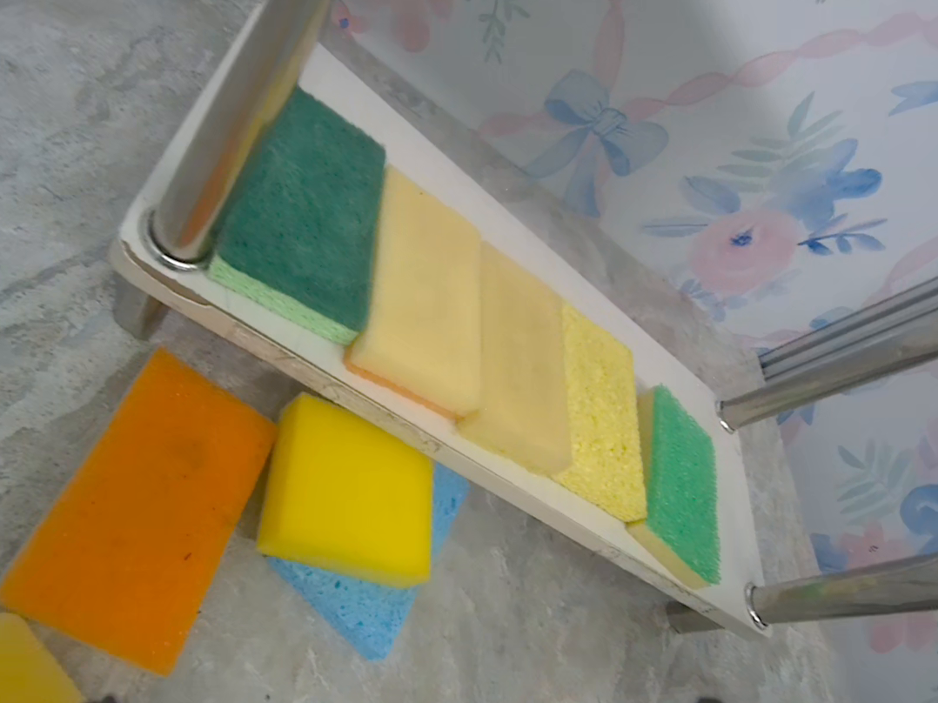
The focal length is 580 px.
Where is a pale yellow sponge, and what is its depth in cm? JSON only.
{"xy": [412, 351], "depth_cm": 27.7}
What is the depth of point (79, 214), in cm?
29.1
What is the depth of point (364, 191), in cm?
29.6
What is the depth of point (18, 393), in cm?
24.8
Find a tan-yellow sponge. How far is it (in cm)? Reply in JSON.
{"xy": [603, 475], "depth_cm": 34.5}
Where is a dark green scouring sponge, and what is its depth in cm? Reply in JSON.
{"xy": [302, 214], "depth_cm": 26.6}
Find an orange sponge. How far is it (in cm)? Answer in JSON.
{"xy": [116, 565], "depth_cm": 22.9}
